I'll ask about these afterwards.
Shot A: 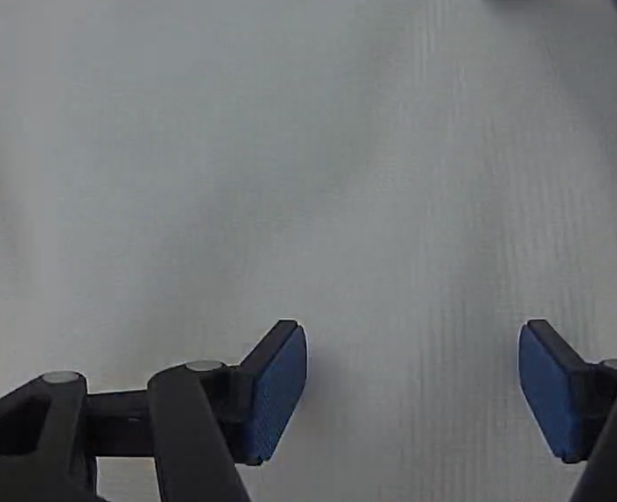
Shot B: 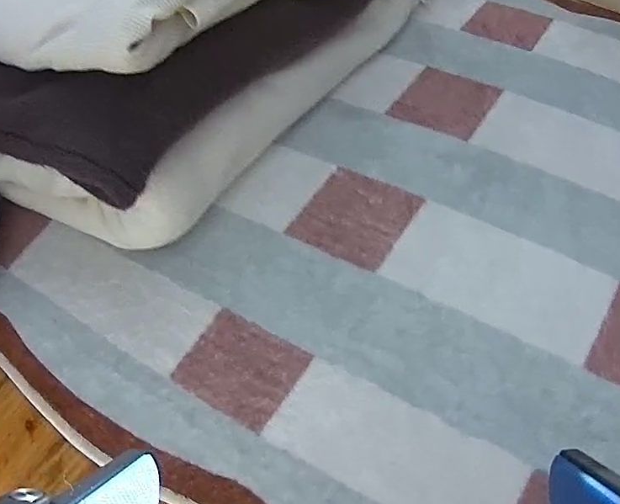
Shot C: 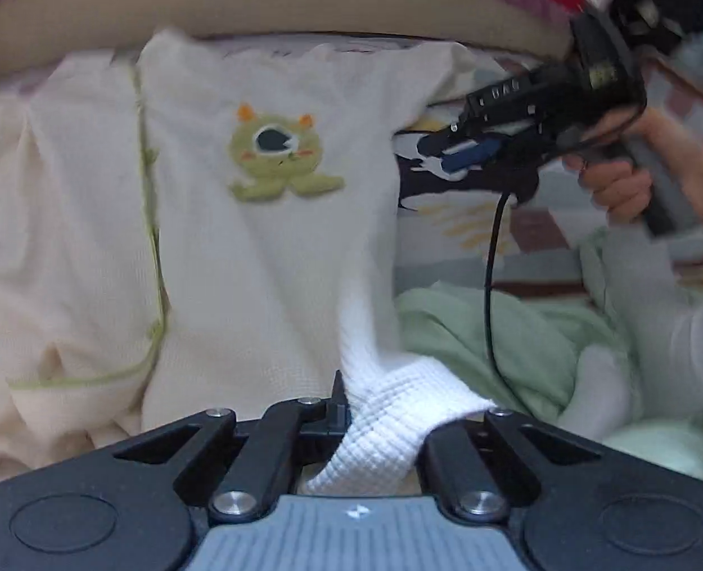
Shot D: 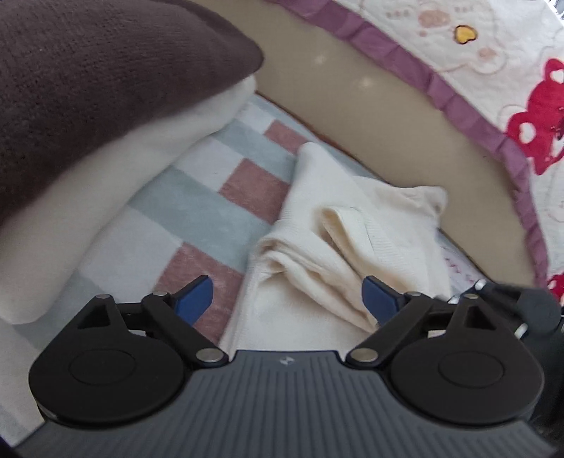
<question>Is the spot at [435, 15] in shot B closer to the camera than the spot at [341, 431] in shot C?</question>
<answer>No.</answer>
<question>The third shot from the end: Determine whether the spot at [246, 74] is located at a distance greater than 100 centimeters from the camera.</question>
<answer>No.</answer>
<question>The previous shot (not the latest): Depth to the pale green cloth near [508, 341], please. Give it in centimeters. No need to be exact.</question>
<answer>29</answer>
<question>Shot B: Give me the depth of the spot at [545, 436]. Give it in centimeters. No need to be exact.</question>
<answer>32</answer>
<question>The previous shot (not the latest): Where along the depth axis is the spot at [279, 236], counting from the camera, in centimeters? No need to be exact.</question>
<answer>35</answer>
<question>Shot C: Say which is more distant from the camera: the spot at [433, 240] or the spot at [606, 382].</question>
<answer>spot at [433, 240]</answer>
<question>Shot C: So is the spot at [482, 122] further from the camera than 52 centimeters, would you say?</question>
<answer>No.</answer>
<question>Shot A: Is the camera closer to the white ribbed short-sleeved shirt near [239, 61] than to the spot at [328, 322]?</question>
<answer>No.</answer>
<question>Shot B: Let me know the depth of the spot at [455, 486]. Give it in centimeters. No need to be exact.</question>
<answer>32</answer>
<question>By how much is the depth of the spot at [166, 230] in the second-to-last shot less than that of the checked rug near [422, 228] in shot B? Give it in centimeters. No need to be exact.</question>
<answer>9</answer>
